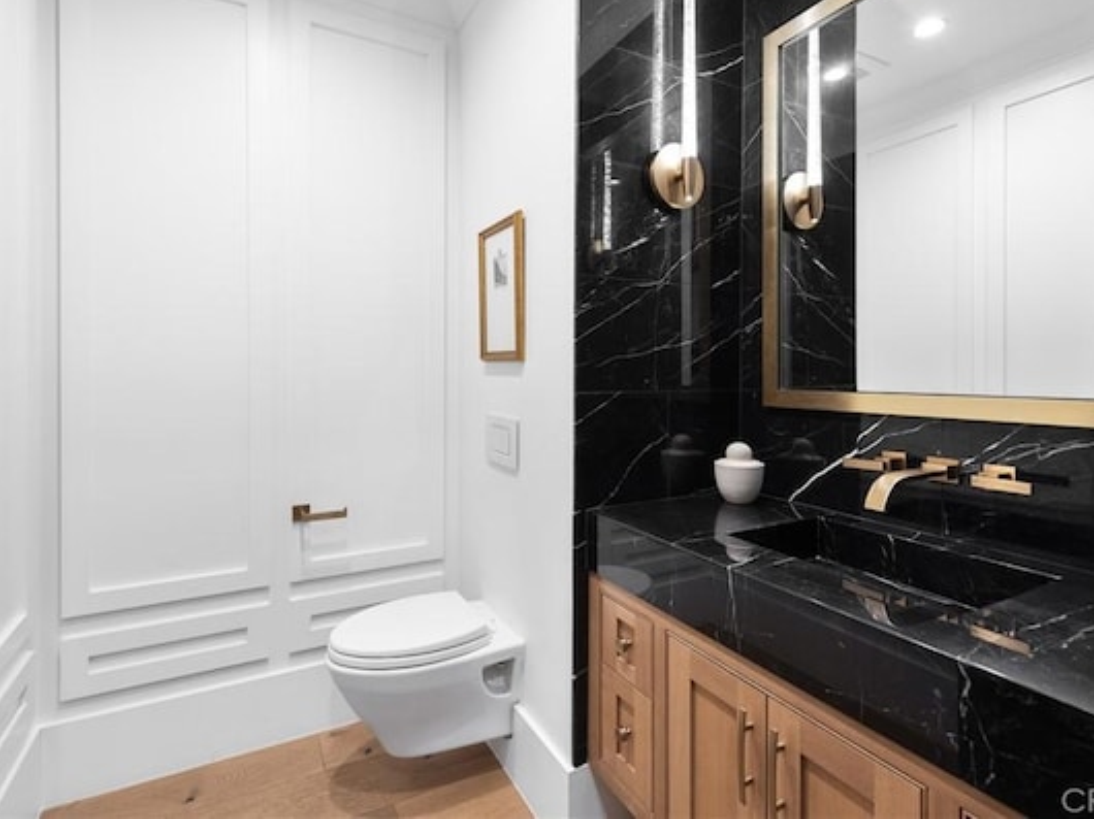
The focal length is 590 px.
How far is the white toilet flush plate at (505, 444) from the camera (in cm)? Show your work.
Edges: (503, 416), (503, 471)
Real size: about 18.1 cm
Size in pixels = 471 - 416 = 55 px
Depth = focal length * real size / size in pixels = 590 * 18.1 / 55 = 194.2 cm
